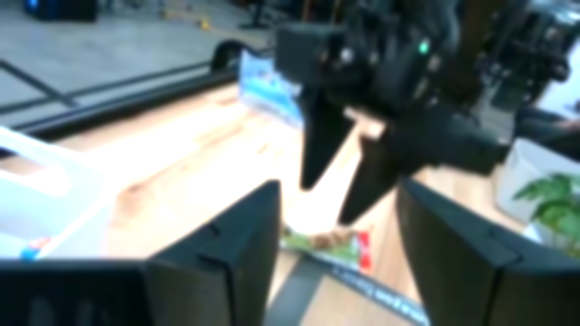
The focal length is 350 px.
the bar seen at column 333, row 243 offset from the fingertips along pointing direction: 16 cm.
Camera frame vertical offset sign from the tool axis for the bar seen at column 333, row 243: Down.
